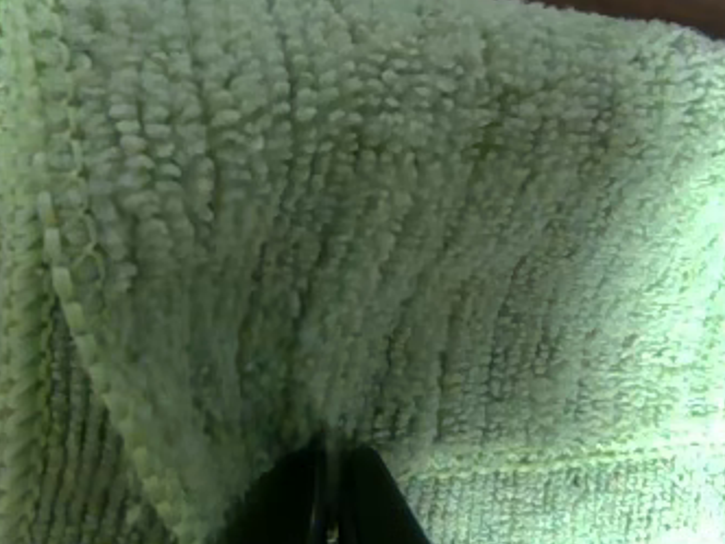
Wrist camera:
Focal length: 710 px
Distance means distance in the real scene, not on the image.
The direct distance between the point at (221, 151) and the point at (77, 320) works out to 2 centimetres.
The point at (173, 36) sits 7 centimetres from the camera.
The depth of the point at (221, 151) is 8 centimetres.
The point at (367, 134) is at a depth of 8 centimetres.
